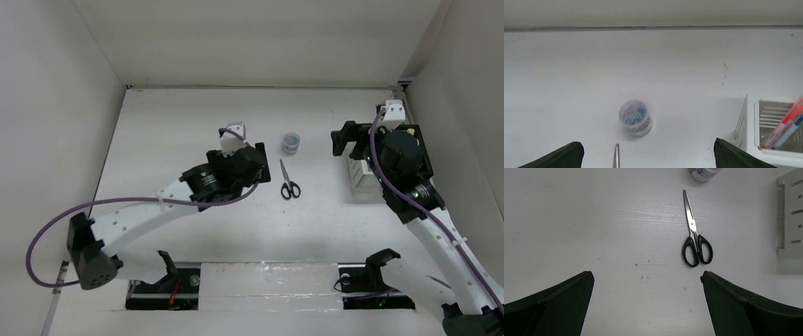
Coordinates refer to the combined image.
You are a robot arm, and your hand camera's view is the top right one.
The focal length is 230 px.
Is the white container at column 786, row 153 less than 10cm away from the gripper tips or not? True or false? false
